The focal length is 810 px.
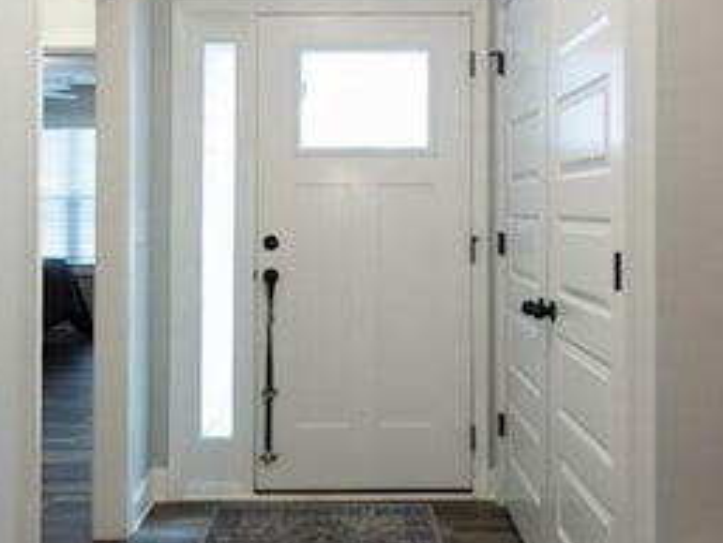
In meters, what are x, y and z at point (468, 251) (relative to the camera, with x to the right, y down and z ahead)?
(0.47, -0.09, 3.48)

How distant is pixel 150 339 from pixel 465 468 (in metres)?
1.46

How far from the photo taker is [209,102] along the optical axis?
3511 mm

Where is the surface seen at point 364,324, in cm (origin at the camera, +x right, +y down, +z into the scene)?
(2, 23, 351)

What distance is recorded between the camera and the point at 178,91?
3454 mm

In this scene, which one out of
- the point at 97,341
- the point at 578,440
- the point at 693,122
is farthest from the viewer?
the point at 97,341

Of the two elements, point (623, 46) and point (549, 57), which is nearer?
point (623, 46)

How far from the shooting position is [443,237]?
11.4 feet

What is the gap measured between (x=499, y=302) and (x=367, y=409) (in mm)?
739

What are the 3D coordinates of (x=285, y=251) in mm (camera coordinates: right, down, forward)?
(-325, -87, 3511)

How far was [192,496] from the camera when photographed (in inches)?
139

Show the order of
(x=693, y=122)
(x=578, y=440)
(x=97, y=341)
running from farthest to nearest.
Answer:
(x=97, y=341), (x=578, y=440), (x=693, y=122)

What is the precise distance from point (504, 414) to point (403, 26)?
1.70 metres

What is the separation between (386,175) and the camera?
3491mm

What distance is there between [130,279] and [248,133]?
0.83 meters

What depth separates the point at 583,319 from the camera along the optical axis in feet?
7.09

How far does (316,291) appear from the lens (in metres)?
3.51

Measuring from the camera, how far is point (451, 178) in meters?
3.48

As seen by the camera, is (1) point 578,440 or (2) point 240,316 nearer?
(1) point 578,440

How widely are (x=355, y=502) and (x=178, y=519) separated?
733mm

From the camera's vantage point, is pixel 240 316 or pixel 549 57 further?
pixel 240 316

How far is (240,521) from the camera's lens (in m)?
3.26

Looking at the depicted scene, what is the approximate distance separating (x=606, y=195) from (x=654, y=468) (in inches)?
26.1
